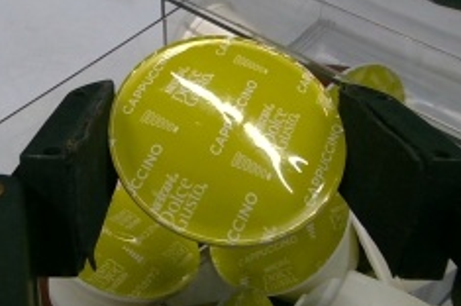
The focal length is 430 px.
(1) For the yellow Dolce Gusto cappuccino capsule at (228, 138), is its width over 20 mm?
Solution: Yes
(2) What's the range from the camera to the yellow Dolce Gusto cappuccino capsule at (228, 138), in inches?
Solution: 3.3 in
